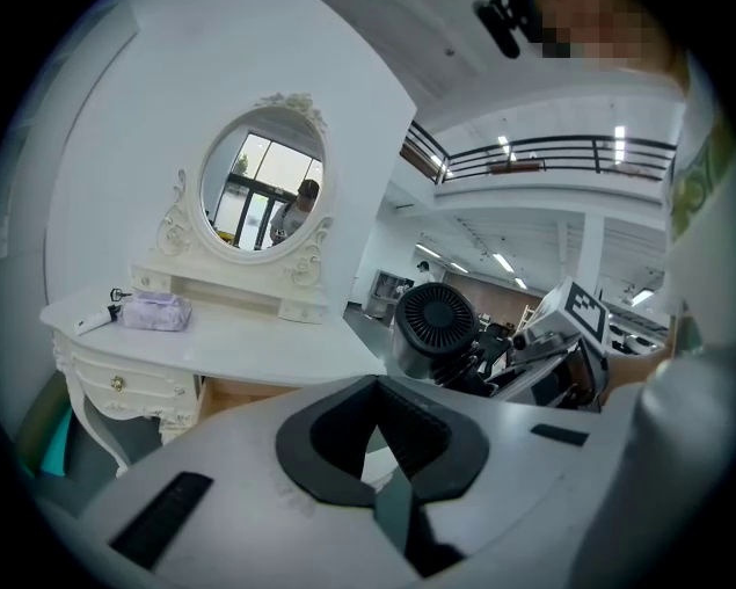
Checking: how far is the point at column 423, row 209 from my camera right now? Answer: Roughly 3024 mm.
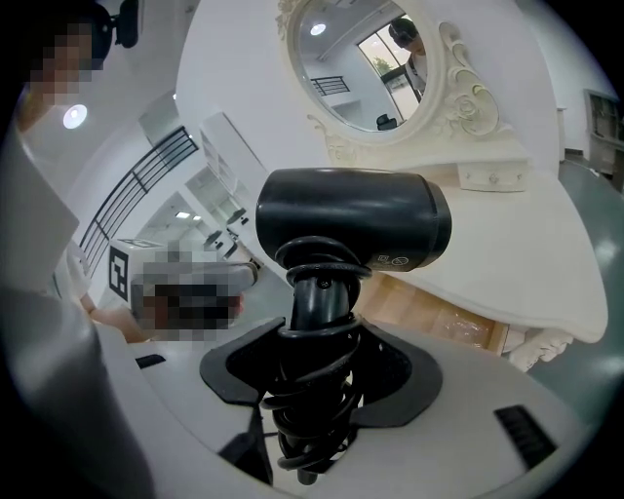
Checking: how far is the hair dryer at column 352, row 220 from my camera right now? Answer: Roughly 86 mm.
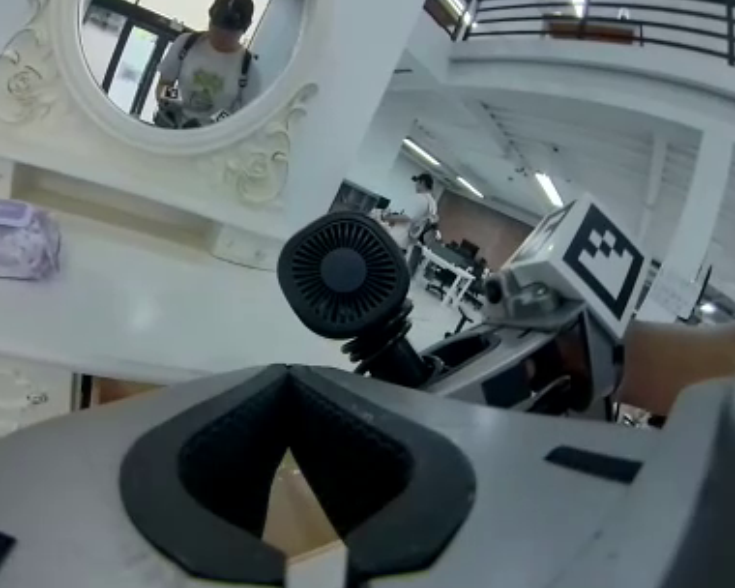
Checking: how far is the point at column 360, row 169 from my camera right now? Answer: Roughly 3801 mm.
